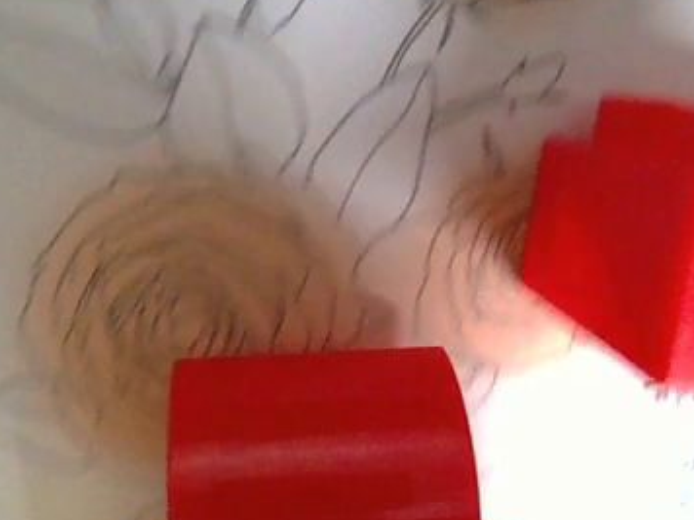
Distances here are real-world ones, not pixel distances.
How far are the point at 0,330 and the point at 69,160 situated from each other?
0.022m

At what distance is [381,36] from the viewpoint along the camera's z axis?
8.5 cm

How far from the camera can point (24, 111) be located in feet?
0.266

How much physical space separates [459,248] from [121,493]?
0.053 metres

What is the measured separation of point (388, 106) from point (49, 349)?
49 millimetres

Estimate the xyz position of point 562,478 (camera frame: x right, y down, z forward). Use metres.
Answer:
(0.030, 0.030, 0.105)

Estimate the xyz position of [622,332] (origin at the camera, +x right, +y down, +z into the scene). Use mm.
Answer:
(26, 7, 73)

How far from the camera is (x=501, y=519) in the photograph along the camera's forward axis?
0.105 meters

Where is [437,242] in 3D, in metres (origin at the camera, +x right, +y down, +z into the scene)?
(0.011, -0.002, 0.093)

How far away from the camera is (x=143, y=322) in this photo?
0.089m

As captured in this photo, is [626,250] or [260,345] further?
[260,345]

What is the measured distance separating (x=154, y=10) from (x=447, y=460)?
56mm

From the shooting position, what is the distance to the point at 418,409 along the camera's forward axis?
7.7 cm

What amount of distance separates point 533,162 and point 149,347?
51 millimetres

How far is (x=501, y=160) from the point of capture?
0.091m

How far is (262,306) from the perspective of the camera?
91 millimetres

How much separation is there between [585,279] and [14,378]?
0.066 metres

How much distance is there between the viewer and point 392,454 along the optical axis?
0.074 metres

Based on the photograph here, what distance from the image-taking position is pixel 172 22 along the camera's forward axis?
0.081 meters
